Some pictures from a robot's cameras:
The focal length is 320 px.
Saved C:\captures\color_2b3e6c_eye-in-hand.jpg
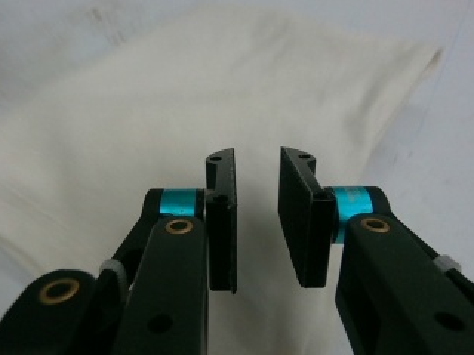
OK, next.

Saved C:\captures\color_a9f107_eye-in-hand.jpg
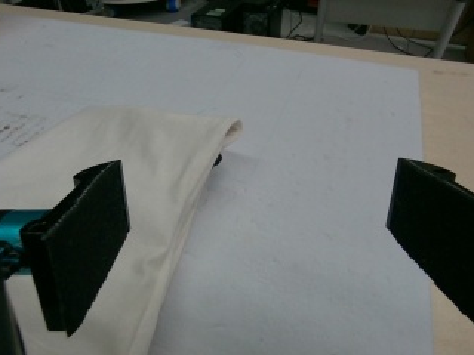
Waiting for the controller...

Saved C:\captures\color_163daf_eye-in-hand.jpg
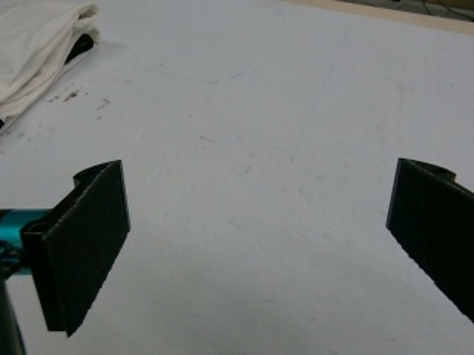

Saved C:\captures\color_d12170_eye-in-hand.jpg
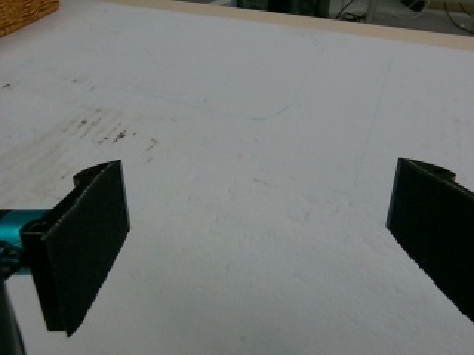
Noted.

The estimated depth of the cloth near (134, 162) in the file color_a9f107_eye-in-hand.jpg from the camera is 10 inches.
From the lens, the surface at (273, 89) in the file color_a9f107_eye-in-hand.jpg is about 14 inches away.
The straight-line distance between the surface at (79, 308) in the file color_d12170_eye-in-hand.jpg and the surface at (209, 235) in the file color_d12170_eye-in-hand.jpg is 5 inches.
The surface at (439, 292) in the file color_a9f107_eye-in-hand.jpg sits 7 inches from the camera.
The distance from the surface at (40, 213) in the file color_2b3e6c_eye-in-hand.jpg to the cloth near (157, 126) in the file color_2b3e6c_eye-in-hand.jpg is 3 inches.
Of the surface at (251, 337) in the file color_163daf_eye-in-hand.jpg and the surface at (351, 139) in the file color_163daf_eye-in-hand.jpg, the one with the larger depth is the surface at (351, 139) in the file color_163daf_eye-in-hand.jpg.
